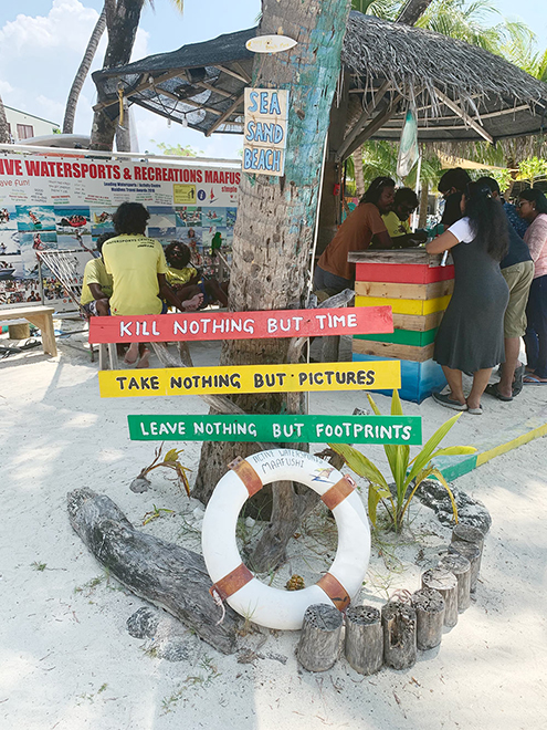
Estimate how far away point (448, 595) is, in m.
2.088
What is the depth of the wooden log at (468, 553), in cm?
230.5
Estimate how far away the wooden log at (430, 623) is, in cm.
197.9
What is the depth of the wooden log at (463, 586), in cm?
217.8
